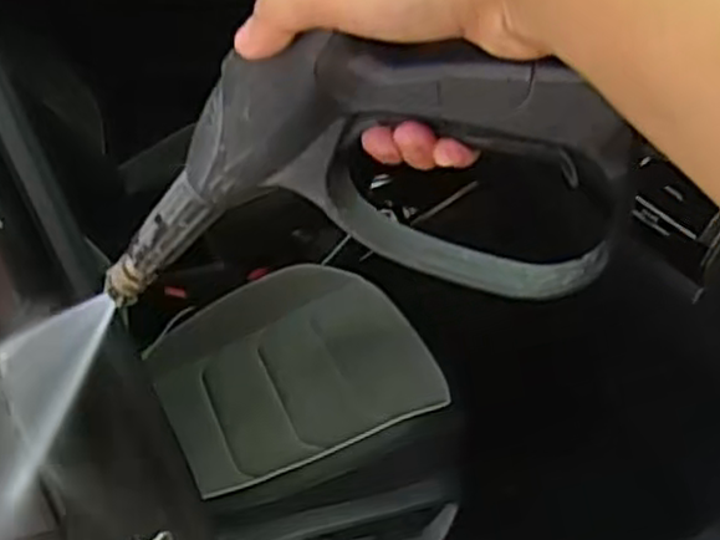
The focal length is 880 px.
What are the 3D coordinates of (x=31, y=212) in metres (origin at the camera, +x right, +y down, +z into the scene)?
(-0.286, -0.050, 0.763)

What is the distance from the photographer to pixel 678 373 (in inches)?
58.20

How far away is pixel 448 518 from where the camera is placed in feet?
4.33

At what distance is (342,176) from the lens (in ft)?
1.43

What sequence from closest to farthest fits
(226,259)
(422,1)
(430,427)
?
(422,1), (430,427), (226,259)

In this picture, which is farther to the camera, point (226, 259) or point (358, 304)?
point (226, 259)

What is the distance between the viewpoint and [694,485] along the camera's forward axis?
1.48 meters

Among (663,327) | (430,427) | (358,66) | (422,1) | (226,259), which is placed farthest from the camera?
(226,259)

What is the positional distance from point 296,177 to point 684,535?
1307 millimetres

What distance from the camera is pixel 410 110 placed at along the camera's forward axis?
0.38m

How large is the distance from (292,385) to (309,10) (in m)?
1.13

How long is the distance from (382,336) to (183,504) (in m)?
0.56

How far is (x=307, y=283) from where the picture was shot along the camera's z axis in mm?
1604

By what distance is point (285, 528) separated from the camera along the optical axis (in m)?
1.22

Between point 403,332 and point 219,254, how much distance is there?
44.0 centimetres

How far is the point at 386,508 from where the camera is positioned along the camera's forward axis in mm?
1271

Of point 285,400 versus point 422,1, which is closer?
point 422,1

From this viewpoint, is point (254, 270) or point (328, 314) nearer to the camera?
point (328, 314)

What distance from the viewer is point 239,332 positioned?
1.58m

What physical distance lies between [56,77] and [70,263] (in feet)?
4.03

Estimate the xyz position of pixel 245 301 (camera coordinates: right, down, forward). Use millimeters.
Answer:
(-213, 59, 1637)

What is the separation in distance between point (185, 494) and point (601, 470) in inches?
35.45

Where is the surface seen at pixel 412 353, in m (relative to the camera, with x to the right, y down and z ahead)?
(0.082, 0.132, 1.387)
